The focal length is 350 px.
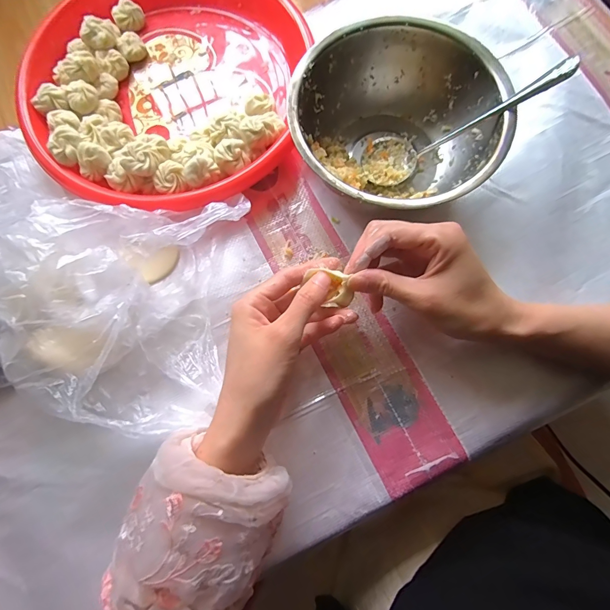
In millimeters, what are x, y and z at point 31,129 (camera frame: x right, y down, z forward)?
(-269, -172, 341)

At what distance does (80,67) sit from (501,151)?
411mm

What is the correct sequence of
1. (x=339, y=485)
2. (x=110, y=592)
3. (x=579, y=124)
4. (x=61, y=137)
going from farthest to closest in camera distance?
(x=579, y=124) > (x=61, y=137) > (x=339, y=485) > (x=110, y=592)

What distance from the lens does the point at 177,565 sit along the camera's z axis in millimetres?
203

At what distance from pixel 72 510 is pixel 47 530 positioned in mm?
23

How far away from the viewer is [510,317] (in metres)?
0.249

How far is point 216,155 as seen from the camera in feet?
1.066

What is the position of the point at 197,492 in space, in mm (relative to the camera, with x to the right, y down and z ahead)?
(-64, 112, 207)

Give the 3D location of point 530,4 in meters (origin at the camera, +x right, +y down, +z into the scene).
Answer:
(0.264, -0.350, 0.406)

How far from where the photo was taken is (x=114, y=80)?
0.374 m

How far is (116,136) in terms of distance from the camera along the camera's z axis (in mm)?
332

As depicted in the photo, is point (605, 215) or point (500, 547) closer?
point (500, 547)

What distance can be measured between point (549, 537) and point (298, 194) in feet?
1.225

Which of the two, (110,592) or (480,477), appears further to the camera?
(480,477)

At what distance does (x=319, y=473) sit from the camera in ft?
0.953

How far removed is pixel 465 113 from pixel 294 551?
1.381 feet

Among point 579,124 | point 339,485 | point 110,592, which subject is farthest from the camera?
point 579,124

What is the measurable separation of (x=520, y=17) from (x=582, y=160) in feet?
0.642

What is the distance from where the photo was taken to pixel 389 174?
1.132 feet

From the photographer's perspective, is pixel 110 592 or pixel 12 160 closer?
pixel 110 592

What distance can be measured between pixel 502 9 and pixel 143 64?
0.420 meters

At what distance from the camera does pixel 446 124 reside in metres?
0.357

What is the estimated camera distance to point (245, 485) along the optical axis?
0.223 meters
